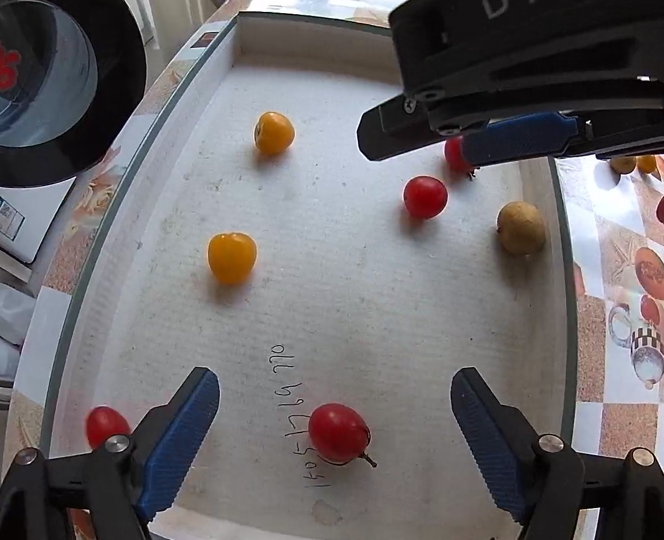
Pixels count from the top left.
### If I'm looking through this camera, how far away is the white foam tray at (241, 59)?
0.216 meters

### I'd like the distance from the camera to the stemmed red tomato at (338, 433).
0.117 meters

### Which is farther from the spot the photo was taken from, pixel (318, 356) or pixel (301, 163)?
Pixel (301, 163)

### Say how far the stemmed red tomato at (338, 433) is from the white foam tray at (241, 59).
0.244 meters

